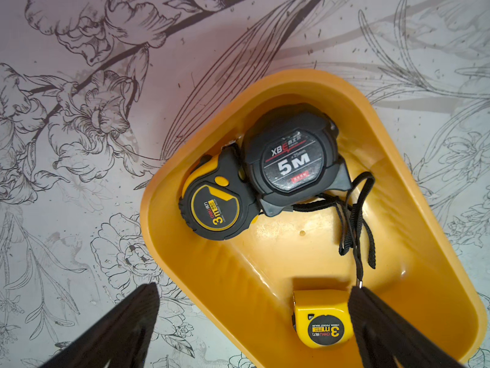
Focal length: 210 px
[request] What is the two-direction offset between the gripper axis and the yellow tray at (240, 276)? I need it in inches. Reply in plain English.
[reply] To line the gripper up with the yellow tray at (240, 276) in its own frame, it should move 0.6 inches left and 3.2 inches down.
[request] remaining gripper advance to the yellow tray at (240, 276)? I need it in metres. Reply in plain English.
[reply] Moving straight along its axis, the tool tip reaches the level of the yellow tray at (240, 276) after 0.079 metres.
